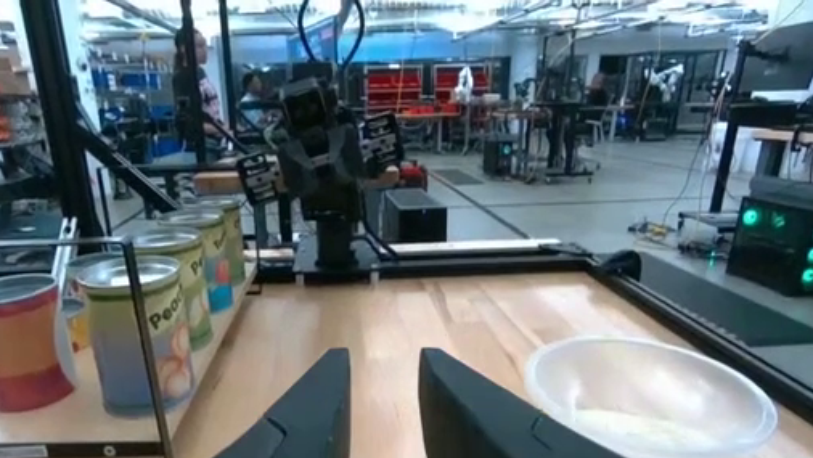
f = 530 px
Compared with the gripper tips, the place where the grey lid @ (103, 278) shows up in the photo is higher.
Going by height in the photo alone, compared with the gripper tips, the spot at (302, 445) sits lower.
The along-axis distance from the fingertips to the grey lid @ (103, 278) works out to 230mm.
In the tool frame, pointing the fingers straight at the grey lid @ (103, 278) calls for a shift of 169mm to the left and 59mm down.
